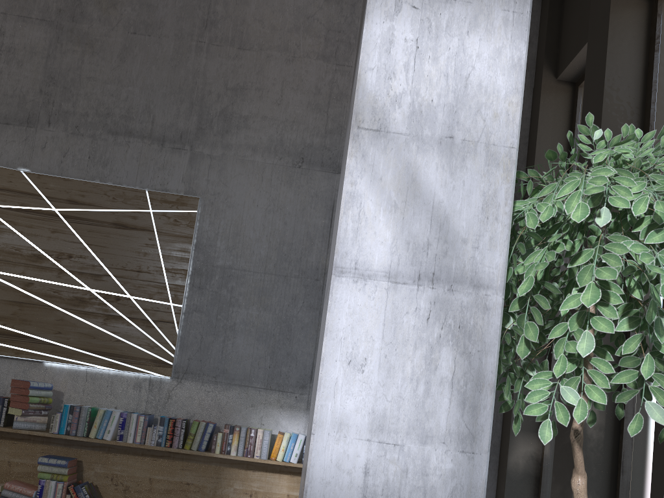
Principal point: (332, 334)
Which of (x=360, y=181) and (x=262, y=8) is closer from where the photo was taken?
(x=360, y=181)

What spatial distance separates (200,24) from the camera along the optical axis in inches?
194

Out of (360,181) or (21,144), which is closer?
(360,181)

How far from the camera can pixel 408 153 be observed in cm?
135

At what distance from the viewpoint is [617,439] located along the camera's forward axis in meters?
3.50

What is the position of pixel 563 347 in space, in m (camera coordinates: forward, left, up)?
(1.39, -0.57, -0.03)

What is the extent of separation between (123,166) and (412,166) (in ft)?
13.3

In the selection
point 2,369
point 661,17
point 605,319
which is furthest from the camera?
point 2,369

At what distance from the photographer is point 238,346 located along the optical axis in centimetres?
466

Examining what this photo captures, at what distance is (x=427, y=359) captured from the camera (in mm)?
1301

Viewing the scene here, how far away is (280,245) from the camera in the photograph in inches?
188

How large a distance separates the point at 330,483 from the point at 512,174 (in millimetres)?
841

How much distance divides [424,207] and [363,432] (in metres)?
0.54

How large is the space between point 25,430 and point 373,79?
3.93 m

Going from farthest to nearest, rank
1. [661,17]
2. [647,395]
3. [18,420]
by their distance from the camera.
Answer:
[18,420] > [661,17] > [647,395]

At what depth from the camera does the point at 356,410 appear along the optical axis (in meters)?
1.28

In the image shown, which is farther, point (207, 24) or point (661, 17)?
point (207, 24)

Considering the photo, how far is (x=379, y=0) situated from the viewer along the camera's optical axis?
1.39m

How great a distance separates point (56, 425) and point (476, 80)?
3931 millimetres

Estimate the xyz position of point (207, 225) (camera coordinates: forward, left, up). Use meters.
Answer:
(4.75, 1.04, 0.91)

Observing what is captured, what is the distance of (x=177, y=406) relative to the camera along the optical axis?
458cm

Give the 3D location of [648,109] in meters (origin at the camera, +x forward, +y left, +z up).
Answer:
(3.70, -2.06, 1.46)

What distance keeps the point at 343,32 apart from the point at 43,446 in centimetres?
429
